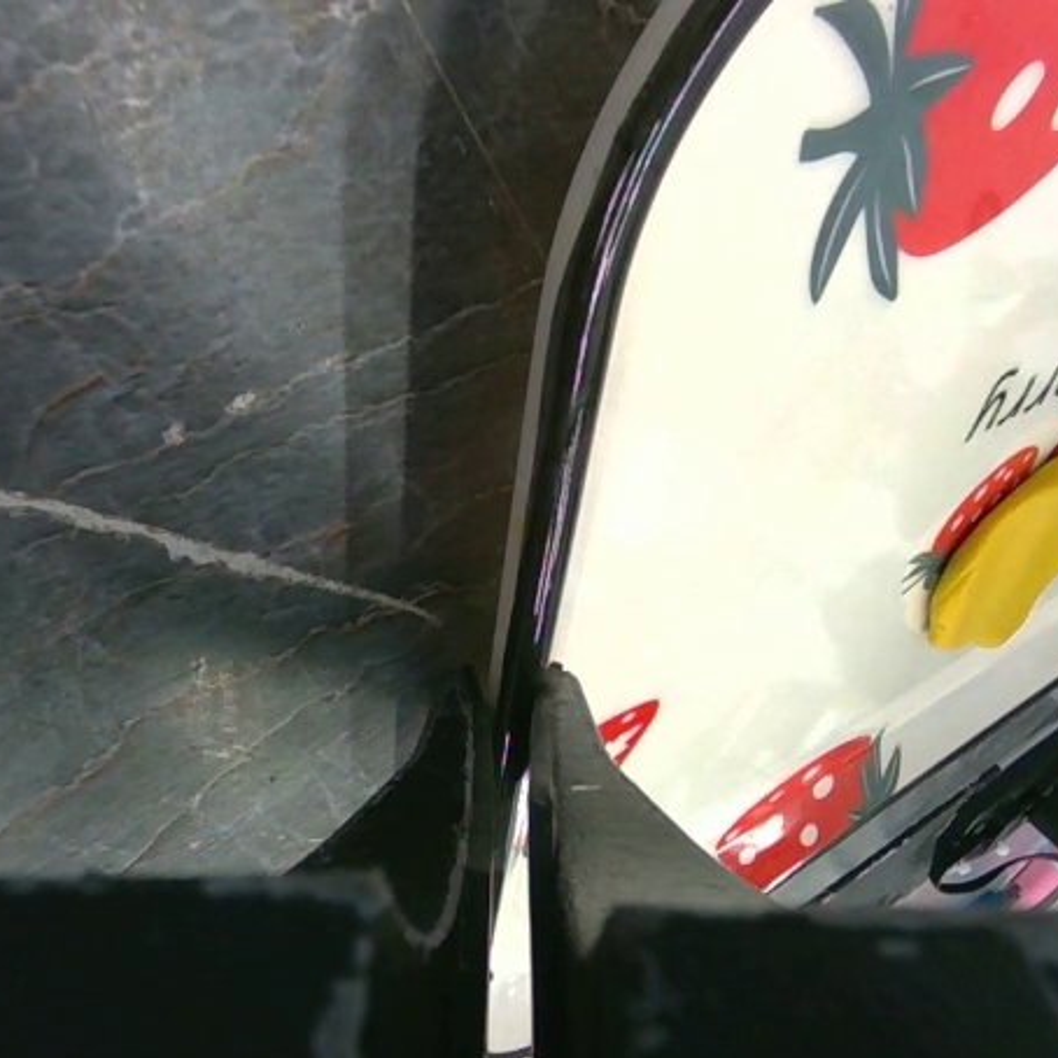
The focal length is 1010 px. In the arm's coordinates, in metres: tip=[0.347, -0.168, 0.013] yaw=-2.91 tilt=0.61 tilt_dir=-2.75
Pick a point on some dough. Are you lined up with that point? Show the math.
Dough: pixel (1028, 541)
Going straight down, the gripper lands at: (495, 665)
Error right in the picture ≈ 0.156 m
Error up in the picture ≈ -0.056 m (as if seen from straight overhead; perspective puts the point's pixel above the landing spot)
Picture right, in the arm's axes = (cos(yaw), sin(yaw)) = (cos(-2.91), sin(-2.91)) = (-0.973, -0.230)
Picture up, in the arm's axes = (-sin(yaw), cos(yaw)) = (0.230, -0.973)
Move = error right × picture right + error up × picture up = 0.156 × (-0.973, -0.230) + (-0.056) × (0.230, -0.973) = (-0.165, 0.019) m
Target = tip + move = (0.347, -0.168) + (-0.165, 0.019) = (0.182, -0.149) m
Distance to move = √((-0.165)² + 0.019²) = 0.166 m
Lined up (within 0.02 m)? 0.166 ≥ 0.02, so no
